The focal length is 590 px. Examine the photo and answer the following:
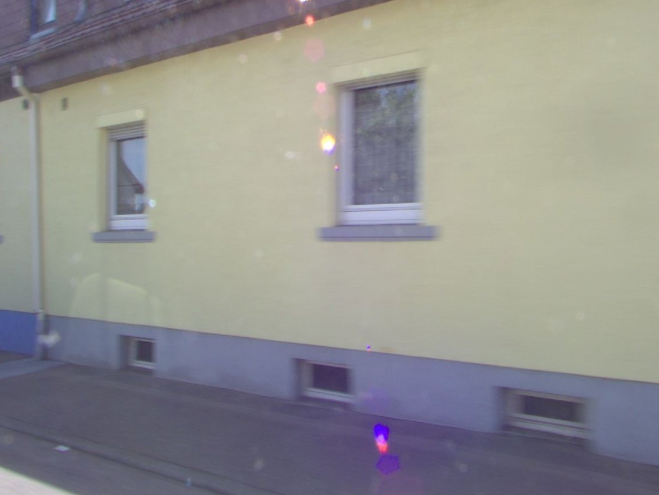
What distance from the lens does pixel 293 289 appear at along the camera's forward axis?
5690mm

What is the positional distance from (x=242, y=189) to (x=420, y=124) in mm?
1999

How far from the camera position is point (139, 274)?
7011 millimetres

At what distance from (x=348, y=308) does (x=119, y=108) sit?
3901 mm

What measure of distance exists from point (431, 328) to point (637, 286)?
1576mm

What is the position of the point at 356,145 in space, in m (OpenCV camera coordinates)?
(0.25, -0.91, 5.55)

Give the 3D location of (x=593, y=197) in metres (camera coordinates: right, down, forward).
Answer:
(1.86, -0.34, 4.14)

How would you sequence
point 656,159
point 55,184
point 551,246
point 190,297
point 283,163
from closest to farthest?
1. point 656,159
2. point 551,246
3. point 283,163
4. point 190,297
5. point 55,184

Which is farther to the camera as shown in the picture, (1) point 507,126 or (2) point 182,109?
(2) point 182,109

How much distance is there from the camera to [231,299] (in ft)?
20.2

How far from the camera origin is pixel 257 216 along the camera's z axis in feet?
19.5

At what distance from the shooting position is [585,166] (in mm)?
4173

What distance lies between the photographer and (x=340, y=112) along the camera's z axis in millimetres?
5464

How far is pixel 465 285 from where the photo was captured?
15.4 ft

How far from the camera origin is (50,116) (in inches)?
317

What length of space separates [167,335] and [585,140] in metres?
4.75

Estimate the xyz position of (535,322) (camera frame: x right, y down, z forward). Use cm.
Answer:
(153, 53, 437)

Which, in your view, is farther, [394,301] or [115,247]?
[115,247]

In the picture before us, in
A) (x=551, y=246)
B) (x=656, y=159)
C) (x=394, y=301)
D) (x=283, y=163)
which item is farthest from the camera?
(x=283, y=163)

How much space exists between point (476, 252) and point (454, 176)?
0.62 metres

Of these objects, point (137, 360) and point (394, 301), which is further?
point (137, 360)

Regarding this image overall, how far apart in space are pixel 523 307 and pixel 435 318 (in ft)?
2.41

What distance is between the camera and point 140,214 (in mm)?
7216
